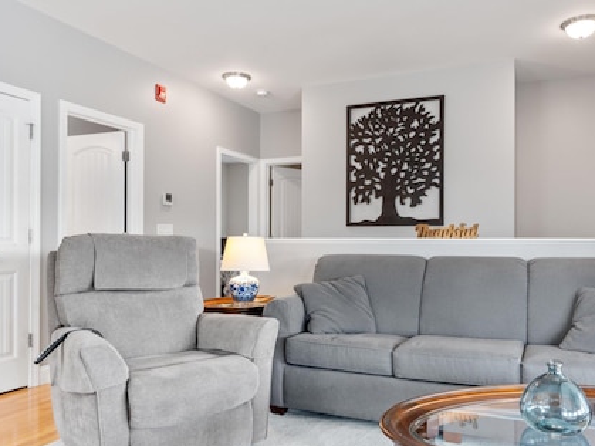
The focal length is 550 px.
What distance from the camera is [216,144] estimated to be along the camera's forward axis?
228 inches

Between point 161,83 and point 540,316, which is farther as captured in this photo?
point 161,83

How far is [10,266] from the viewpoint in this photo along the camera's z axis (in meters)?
3.68

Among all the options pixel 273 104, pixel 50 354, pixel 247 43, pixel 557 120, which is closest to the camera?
pixel 50 354

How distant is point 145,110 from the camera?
4.85m

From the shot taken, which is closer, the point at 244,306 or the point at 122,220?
the point at 244,306

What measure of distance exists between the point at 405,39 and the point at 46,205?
2922 millimetres

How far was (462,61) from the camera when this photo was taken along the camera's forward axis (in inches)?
187

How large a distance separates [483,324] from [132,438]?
6.57 feet

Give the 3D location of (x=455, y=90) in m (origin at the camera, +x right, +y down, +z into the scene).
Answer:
(1.42, -1.19, 4.90)

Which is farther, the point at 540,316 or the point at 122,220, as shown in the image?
the point at 122,220

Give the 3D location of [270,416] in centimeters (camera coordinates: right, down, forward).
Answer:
(-15, 109, 309)

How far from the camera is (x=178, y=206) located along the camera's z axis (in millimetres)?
5195

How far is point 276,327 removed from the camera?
268cm

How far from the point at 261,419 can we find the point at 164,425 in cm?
59

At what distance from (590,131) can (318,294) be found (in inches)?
135

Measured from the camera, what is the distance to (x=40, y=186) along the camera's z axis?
3.88 metres

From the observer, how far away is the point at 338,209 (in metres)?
5.41

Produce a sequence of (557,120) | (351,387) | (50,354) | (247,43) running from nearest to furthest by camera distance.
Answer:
(50,354), (351,387), (247,43), (557,120)

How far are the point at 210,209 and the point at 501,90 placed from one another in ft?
9.74

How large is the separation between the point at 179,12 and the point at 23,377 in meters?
2.69

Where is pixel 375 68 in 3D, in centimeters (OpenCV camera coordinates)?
(72, -140, 502)

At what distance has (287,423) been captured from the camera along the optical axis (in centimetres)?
295
